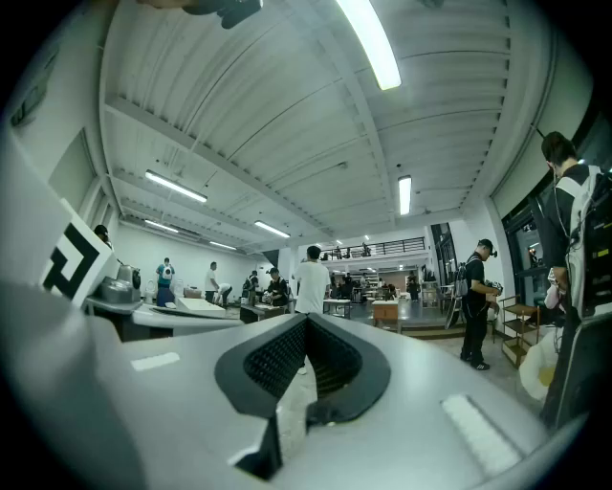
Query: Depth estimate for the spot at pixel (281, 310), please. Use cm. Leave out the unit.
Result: 243.3
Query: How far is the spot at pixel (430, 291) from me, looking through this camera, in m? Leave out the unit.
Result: 3.593
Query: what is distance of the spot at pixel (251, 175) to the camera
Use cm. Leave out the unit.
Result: 216.8
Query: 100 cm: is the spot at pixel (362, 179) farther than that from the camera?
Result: yes
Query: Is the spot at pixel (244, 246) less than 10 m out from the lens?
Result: yes
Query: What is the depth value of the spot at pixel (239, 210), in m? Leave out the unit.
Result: 3.291
